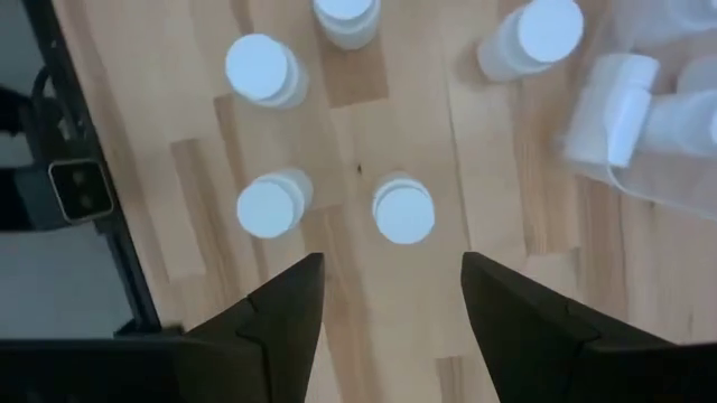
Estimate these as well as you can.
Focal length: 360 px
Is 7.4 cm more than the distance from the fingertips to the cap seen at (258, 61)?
No.

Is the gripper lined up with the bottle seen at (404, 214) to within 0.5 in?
No.

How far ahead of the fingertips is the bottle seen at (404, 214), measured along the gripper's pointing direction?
4.3 in or so.

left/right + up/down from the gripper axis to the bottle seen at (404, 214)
Shift 0.6 in to the right and 1.1 in down.

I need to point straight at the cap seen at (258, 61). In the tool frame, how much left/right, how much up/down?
The alignment correction needed for the cap seen at (258, 61) in the gripper's own frame is 2.7 in to the left and 2.3 in up.

